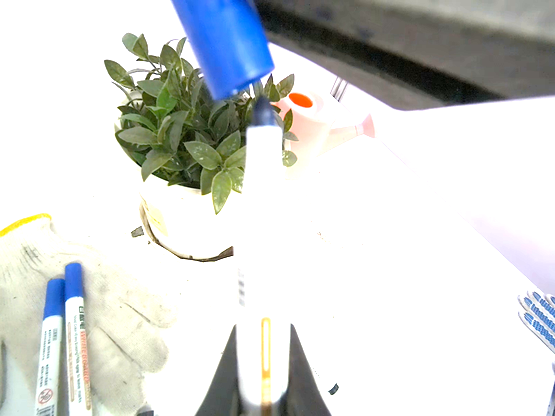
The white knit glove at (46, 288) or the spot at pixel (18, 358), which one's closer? the spot at pixel (18, 358)
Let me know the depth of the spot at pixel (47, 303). approximately 20.5 centimetres
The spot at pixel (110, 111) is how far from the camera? approximately 19.2 centimetres
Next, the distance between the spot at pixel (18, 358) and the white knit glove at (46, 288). approximately 5.5 centimetres
